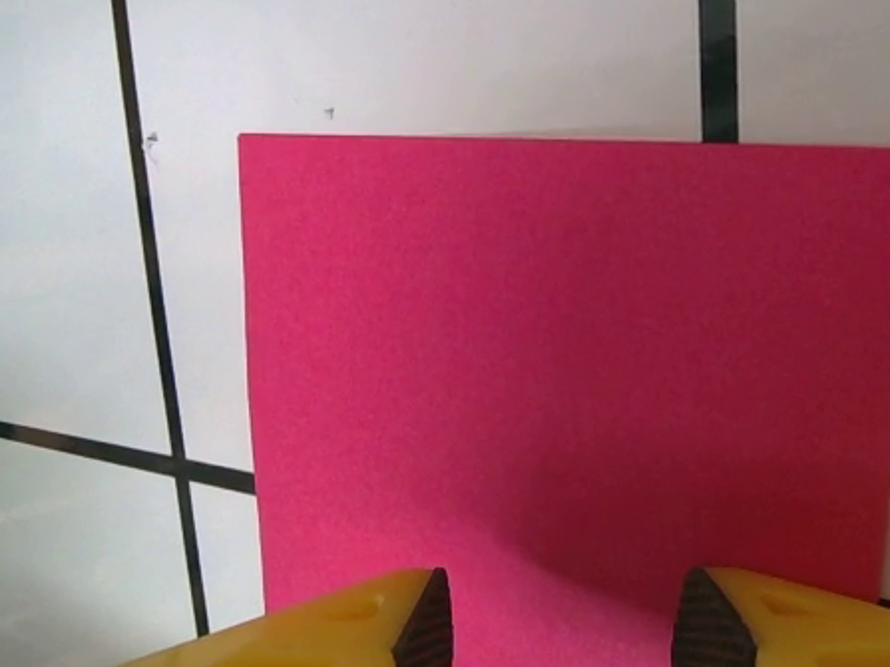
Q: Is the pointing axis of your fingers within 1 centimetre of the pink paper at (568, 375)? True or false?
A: false
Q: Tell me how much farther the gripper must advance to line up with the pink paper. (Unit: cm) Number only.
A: 1.3
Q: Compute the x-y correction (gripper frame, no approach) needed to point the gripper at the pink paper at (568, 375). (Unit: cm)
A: left by 0.1, then up by 2.4
